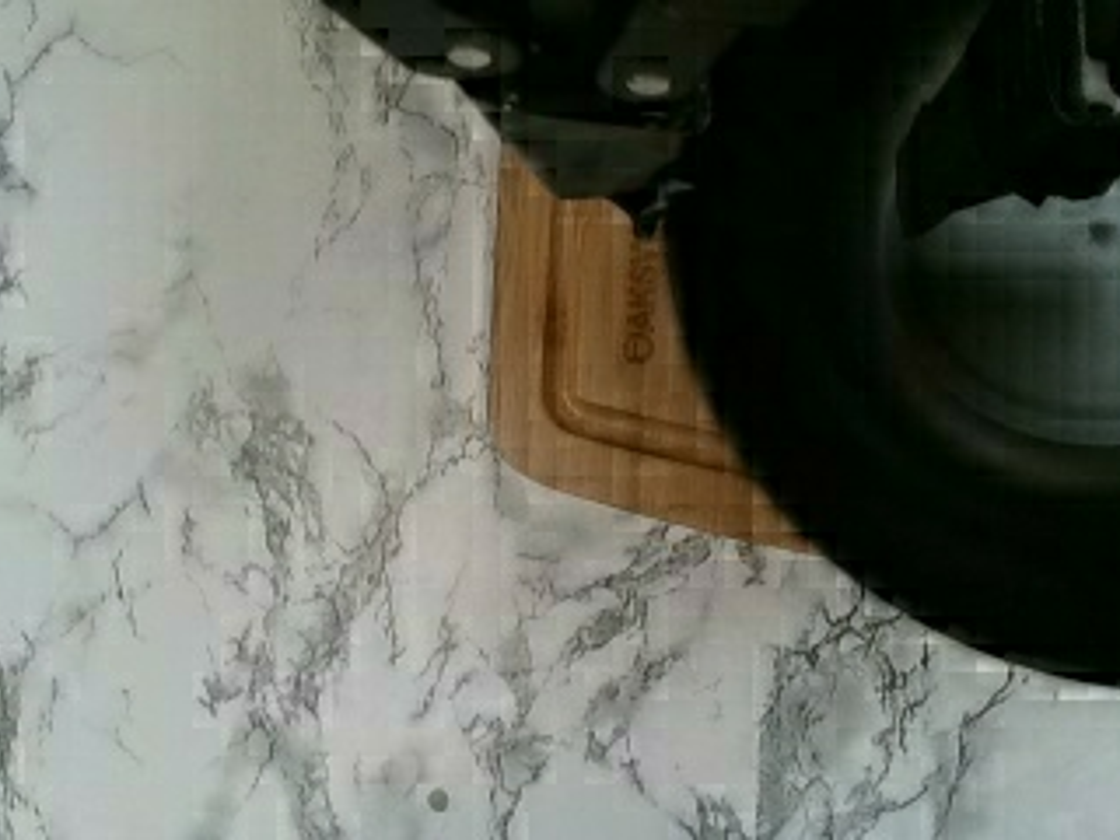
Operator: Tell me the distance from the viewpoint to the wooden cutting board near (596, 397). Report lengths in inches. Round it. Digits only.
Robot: 11
